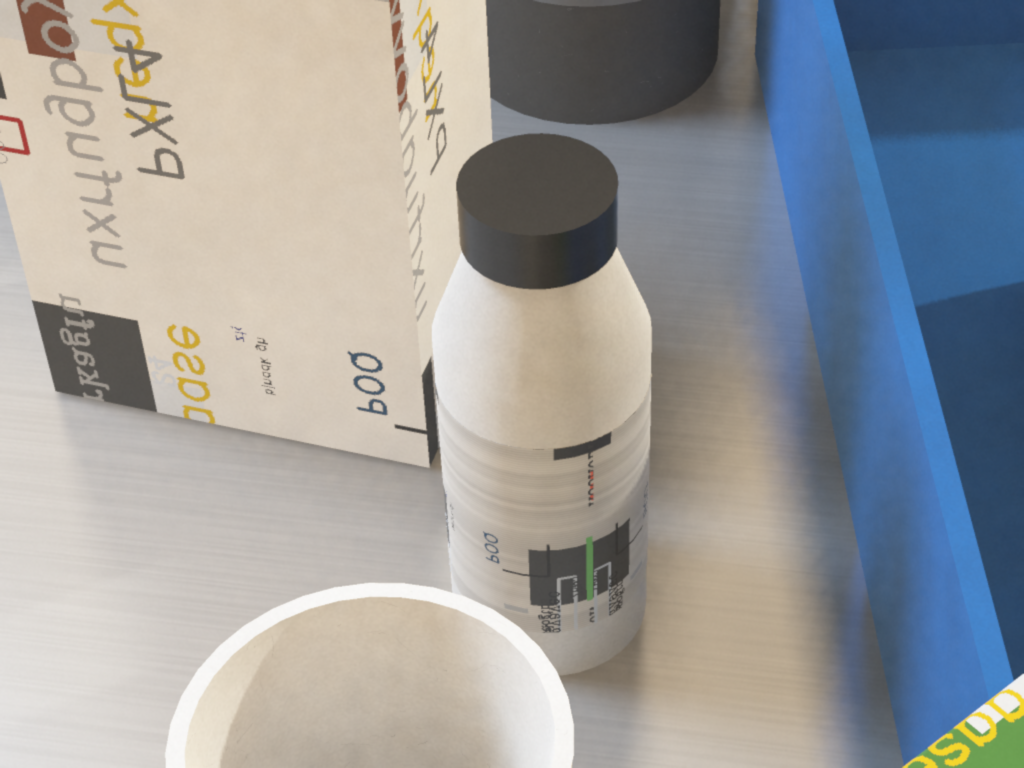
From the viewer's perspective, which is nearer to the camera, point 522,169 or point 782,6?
point 522,169

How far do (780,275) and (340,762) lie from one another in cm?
21.7

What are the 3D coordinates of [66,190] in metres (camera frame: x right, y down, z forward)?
(-0.100, -0.044, 0.467)

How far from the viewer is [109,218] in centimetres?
46.9

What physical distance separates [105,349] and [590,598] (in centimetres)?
14.3

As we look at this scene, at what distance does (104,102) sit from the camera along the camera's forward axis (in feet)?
1.459

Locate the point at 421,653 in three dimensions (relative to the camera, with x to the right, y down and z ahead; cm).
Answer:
(-1.6, 4.7, 36.0)

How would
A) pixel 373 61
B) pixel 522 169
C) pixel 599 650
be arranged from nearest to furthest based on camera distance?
pixel 522 169 → pixel 373 61 → pixel 599 650

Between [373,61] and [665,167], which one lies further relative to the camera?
[665,167]

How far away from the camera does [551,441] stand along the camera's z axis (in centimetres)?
40.0

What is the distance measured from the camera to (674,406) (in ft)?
1.669

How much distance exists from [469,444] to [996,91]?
0.829ft

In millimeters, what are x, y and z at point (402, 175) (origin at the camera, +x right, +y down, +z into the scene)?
(-23, -44, 433)

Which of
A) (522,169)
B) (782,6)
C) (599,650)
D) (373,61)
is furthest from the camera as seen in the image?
(782,6)

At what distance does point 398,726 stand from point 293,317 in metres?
0.130

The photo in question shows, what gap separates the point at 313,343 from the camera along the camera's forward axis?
0.477 meters

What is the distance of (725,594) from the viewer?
0.465 metres

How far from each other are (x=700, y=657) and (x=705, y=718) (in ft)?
0.054

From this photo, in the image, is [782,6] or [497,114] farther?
[497,114]

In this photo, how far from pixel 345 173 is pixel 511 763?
0.455 ft

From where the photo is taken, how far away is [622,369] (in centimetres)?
39.6

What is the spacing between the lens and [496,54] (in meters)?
0.588

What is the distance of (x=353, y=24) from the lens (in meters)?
0.410
